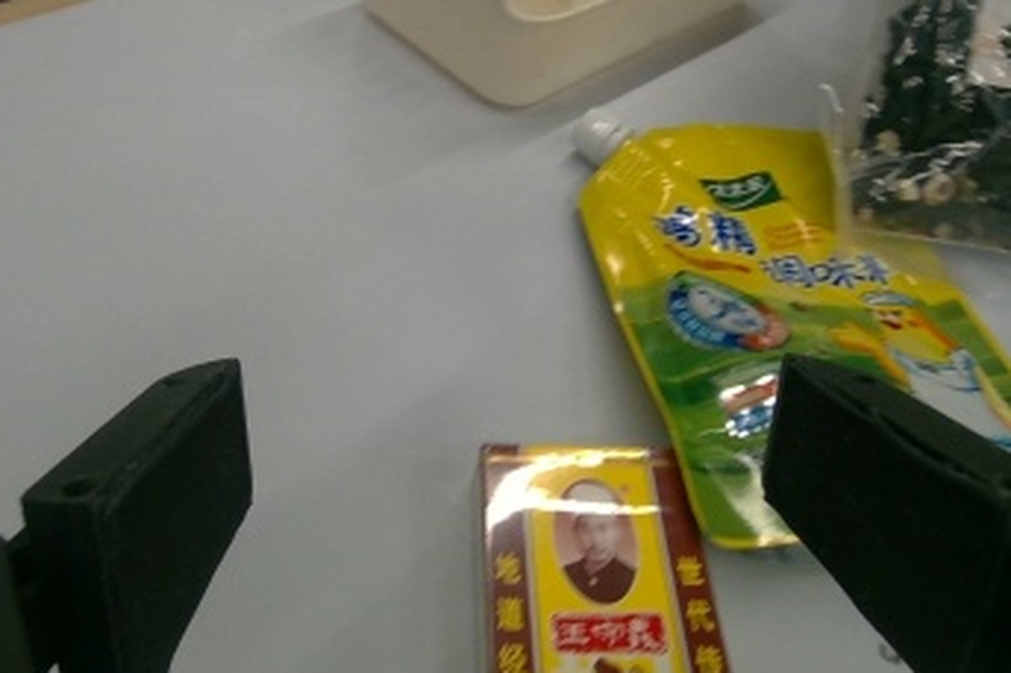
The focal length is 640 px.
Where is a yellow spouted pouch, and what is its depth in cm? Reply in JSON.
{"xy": [742, 286], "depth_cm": 23.0}
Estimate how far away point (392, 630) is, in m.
0.170
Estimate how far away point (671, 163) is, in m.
0.275
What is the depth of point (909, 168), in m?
0.255
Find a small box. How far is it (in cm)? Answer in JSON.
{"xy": [603, 627], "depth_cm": 15.2}
